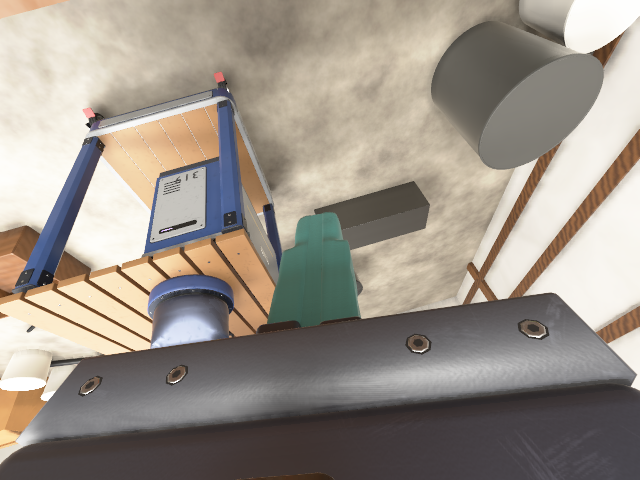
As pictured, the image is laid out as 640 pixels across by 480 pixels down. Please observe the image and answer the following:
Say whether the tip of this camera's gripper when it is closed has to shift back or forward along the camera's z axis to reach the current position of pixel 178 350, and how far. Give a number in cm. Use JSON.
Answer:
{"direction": "back", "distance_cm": 8.4}

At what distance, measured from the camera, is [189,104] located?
3.476 ft

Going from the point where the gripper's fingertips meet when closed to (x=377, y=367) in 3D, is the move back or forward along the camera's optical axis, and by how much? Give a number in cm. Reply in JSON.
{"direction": "back", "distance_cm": 9.8}

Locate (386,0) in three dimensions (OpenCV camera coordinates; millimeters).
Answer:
(245, -882, 1092)

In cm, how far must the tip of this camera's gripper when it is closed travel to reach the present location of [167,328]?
62.4

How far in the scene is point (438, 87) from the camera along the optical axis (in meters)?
1.327

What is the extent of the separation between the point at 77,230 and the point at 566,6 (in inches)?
90.39

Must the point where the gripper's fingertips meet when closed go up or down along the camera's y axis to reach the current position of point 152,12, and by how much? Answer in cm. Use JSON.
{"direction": "up", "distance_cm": 73.7}

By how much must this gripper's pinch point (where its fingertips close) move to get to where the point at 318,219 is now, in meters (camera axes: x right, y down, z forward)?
(-0.001, -0.005, -0.011)

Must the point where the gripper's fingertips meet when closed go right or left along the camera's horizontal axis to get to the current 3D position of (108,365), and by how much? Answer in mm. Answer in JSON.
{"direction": "left", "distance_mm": 50}

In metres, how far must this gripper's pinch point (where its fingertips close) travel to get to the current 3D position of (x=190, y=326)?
0.611

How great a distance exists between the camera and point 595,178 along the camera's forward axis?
1.471 meters

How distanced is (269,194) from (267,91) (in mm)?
452

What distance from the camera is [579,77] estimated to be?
100.7cm

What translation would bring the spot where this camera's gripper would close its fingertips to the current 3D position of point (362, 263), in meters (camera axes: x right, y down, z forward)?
(0.350, 0.199, 2.291)

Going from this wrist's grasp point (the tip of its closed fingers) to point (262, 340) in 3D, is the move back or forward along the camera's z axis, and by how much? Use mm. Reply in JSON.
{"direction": "back", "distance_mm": 87}

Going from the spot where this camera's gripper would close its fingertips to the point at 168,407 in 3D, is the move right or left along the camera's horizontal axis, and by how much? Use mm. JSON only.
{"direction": "left", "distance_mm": 29}

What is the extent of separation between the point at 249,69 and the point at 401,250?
1.755 metres

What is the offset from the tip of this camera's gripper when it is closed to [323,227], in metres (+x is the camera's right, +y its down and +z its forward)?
(0.001, -0.001, -0.020)

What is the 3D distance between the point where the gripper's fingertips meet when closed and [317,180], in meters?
1.546
